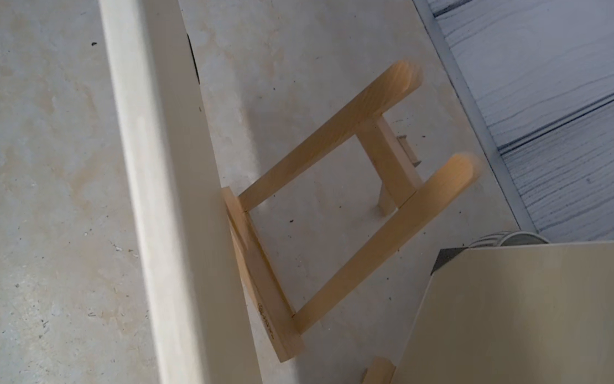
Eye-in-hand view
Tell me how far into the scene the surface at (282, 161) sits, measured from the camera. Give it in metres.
0.357 m
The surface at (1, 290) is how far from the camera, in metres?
0.357 m
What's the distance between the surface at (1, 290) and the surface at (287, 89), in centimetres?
41.9 cm
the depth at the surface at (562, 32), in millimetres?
506 mm
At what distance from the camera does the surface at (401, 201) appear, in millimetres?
278 mm
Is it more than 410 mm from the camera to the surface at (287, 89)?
yes
